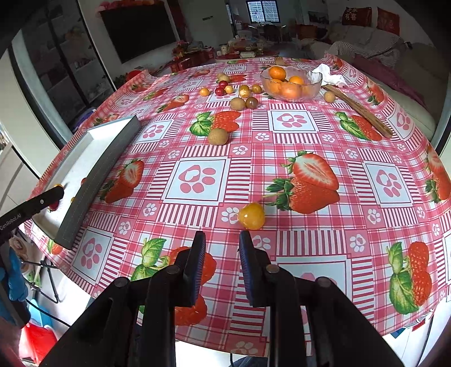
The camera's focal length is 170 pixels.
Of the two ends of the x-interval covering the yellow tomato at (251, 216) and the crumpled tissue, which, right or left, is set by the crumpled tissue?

right

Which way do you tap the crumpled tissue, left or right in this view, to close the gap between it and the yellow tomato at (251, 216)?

left

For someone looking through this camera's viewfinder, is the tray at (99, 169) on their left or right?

left

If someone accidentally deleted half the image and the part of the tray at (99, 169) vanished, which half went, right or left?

left

